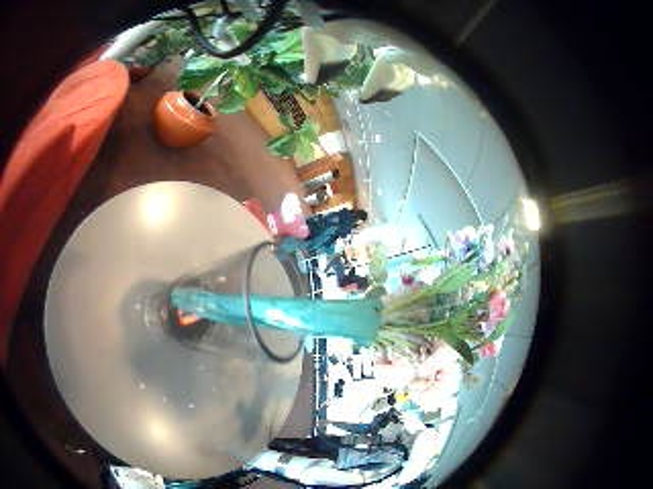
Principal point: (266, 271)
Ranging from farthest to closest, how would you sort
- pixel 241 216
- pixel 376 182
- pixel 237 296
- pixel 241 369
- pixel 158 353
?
1. pixel 376 182
2. pixel 241 216
3. pixel 241 369
4. pixel 158 353
5. pixel 237 296

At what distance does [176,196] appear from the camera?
1.081 feet

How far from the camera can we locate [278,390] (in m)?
0.478

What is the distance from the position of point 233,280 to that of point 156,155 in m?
1.653

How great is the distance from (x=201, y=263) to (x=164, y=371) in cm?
25.2

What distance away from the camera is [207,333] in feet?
0.406

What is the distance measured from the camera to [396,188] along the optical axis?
9.324 feet

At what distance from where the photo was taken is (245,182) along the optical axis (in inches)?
86.09

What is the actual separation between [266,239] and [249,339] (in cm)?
60.0

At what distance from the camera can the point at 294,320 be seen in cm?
15.1

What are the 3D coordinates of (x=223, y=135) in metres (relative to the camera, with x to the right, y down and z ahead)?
(-0.719, -2.287, 1.955)

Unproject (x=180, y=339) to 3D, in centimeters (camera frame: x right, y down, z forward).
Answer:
(-10.7, 8.5, 16.6)

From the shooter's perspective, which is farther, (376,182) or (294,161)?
(294,161)

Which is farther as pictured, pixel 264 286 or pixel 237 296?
pixel 264 286

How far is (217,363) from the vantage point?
1.047 ft

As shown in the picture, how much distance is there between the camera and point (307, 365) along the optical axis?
259.4 cm

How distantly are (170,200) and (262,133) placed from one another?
17.203ft

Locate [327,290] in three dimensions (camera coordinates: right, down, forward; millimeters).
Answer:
(1389, 434, 3310)

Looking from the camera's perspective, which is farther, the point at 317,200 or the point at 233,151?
the point at 317,200

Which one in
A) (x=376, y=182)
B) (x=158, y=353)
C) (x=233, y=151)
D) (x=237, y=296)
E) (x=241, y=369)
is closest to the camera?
(x=237, y=296)

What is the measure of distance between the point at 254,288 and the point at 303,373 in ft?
9.646

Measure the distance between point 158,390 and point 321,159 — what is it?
7.856 m

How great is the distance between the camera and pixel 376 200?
165.63 inches
